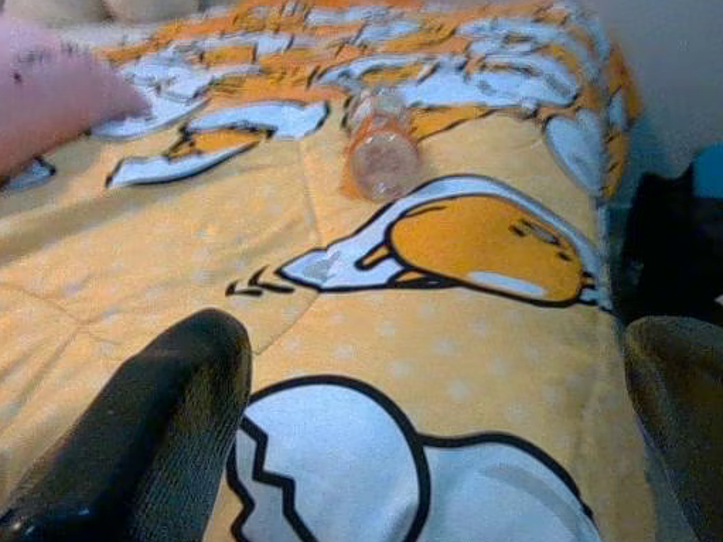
Farther one, the point at (102, 338) or the point at (103, 153)? The point at (103, 153)
what is distance of the point at (476, 316) to the camera About 0.310 m
What distance is there between the point at (102, 338) and the point at (476, 316)? About 0.209 m
How far from the camera would you say the point at (19, 283) is? About 0.382 m
How far away does the point at (488, 456) sit from the point where this was shot? About 0.247 m
Is the point at (282, 135) nearer to the point the photo was taken from than the point at (251, 245)? No
